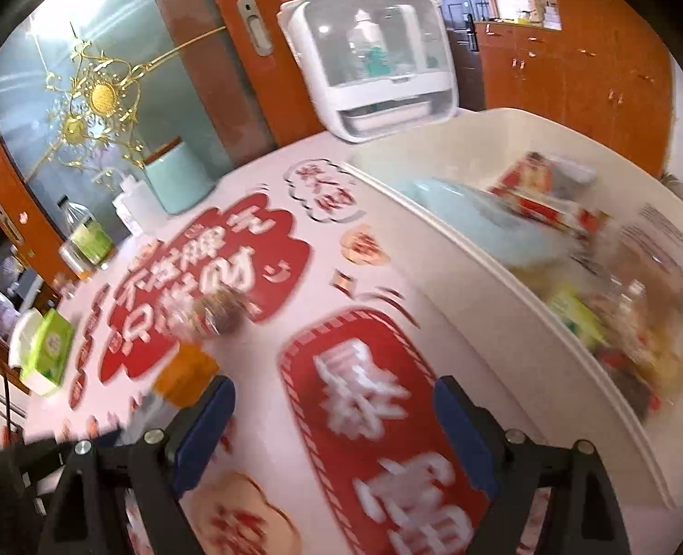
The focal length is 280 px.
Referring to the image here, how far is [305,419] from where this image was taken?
0.168 m

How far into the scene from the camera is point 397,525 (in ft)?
0.352

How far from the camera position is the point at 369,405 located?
164 millimetres

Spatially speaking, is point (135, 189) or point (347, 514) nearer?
point (347, 514)

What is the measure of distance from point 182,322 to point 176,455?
21.7 centimetres

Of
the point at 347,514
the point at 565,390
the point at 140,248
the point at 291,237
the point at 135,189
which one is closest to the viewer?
the point at 565,390

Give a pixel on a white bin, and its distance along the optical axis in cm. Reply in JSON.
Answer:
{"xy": [492, 279], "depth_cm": 10.8}

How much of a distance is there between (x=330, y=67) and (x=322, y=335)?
407 millimetres

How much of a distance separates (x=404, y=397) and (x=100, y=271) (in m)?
0.674

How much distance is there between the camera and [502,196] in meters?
0.182

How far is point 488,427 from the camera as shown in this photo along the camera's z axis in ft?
0.235

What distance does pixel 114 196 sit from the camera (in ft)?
1.581

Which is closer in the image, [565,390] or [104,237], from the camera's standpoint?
[565,390]

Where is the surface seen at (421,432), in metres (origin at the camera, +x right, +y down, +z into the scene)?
(0.049, 0.092, 0.144)

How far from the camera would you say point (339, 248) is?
10.82 inches

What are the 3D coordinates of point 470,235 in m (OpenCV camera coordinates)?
(0.076, -0.026, 0.151)

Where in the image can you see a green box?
(50, 348)

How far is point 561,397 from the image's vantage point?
3.41 inches

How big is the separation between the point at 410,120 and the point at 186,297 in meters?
0.463

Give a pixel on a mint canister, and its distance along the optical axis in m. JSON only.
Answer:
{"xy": [178, 178], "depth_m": 0.430}
